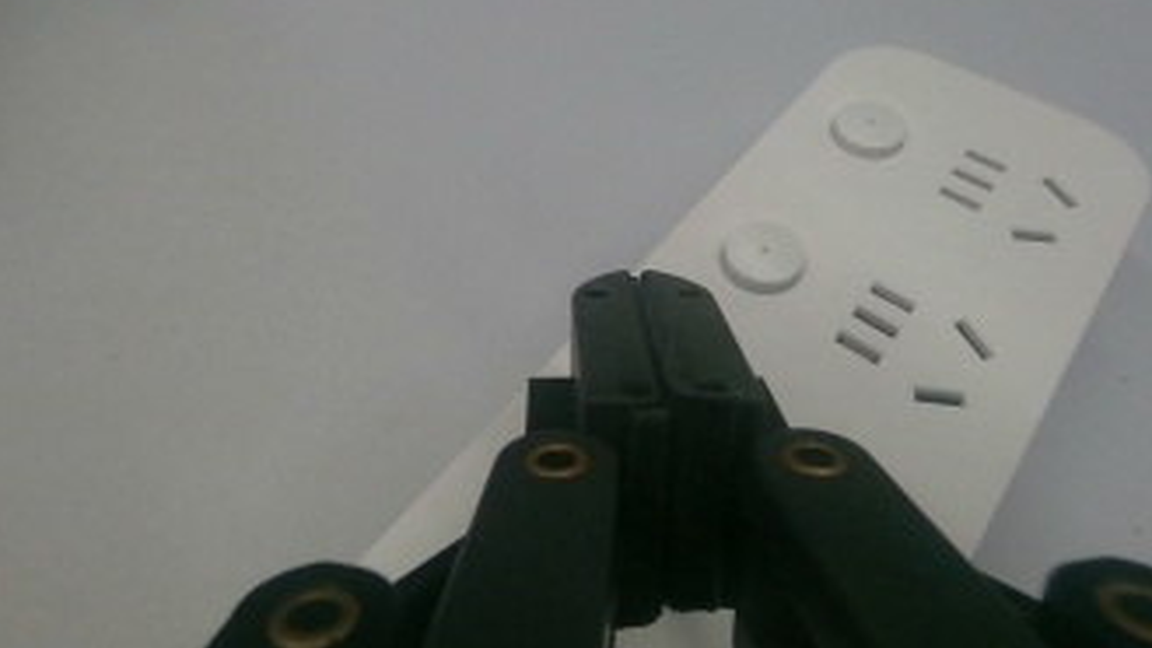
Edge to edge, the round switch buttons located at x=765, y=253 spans 0.6 in.
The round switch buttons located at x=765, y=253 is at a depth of 5.3 in.
